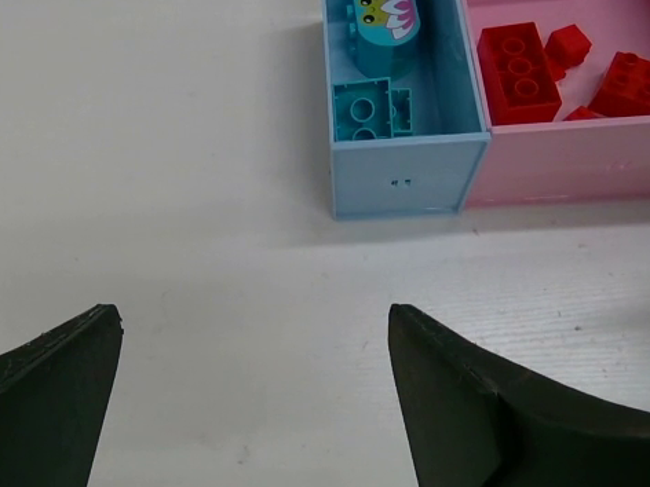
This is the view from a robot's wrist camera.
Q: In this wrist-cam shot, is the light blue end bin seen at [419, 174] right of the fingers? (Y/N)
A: Y
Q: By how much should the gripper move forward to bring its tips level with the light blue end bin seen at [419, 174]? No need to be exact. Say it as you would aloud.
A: Thirteen centimetres
